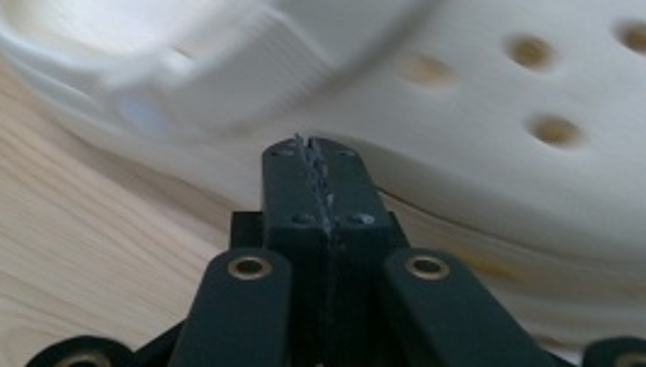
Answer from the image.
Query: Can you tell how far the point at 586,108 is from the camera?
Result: 113 millimetres
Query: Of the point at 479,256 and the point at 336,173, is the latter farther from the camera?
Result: no
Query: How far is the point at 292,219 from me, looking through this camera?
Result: 82 millimetres
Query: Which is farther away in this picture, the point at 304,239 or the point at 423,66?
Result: the point at 423,66
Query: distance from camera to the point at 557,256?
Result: 111 millimetres
